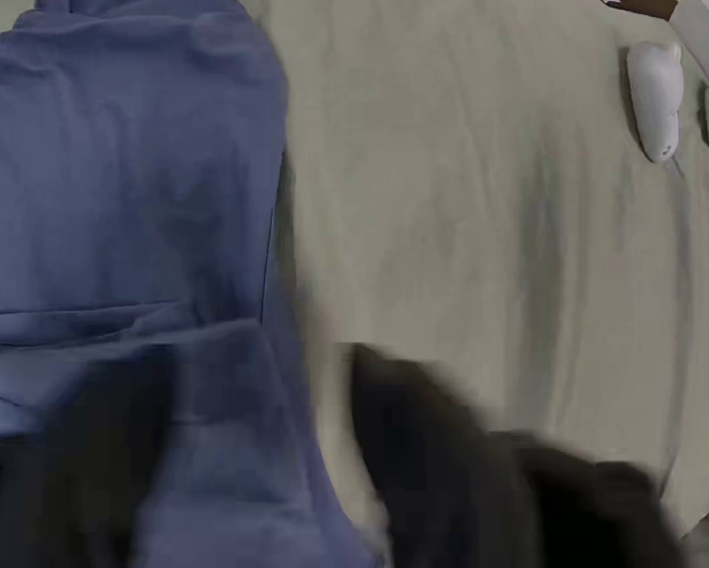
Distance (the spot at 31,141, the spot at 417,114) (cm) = 27.1
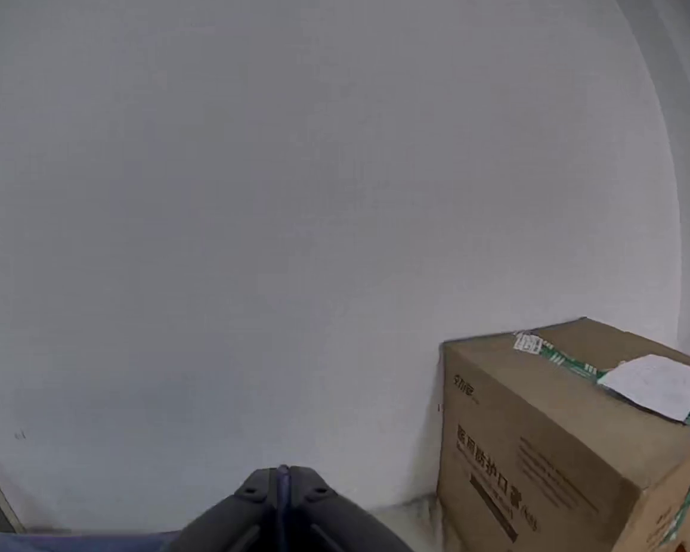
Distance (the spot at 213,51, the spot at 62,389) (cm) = 92.2
